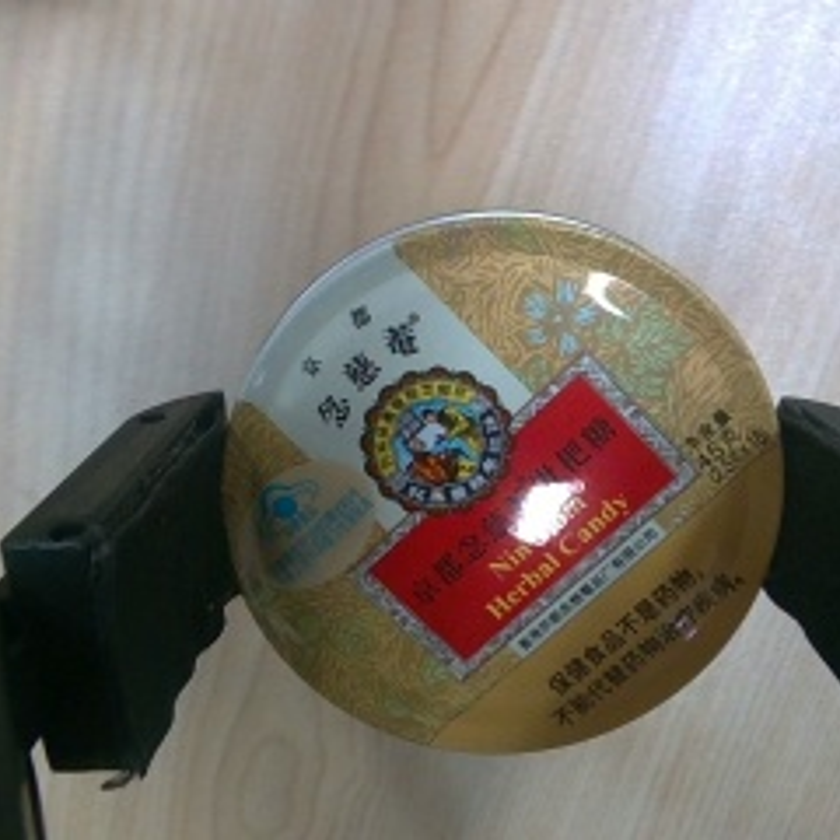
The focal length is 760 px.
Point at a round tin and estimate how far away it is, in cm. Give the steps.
Position in the image: (505, 460)
Endpoints: (225, 483), (778, 483)
Size in pixels = 778 − 225 = 553 px
True size ≈ 6.6 cm
Depth = focal length × true size / size in pixels = 760 × 6.6 / 553 = 9.1 cm
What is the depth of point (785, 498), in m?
0.09
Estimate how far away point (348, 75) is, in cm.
13.4
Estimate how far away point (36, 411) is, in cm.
15.0
